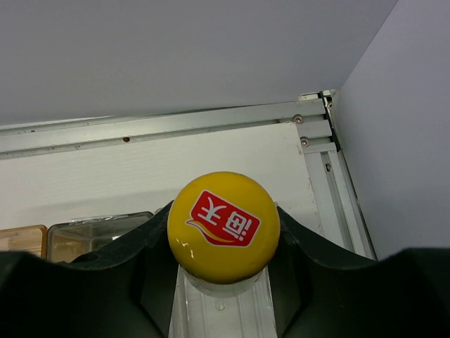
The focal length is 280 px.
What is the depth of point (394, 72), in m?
0.236
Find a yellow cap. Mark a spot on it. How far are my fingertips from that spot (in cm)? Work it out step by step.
Where the fingertips would meet: at (222, 206), depth ≈ 14.9 cm
Yellow cap: at (223, 221), depth ≈ 8.5 cm
Forward = object depth - fingertip depth = 8.5 - 14.9 = -6.4 cm
Right of the fingertips ≈ 0.0 cm
Down from the fingertips ≈ -0.4 cm
Total distance = √(forward² + right² + down²) = √((-6.4)² + 0.0² + (-0.4)²) = 6.4 cm
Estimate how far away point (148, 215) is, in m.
0.210
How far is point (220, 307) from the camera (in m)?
0.244
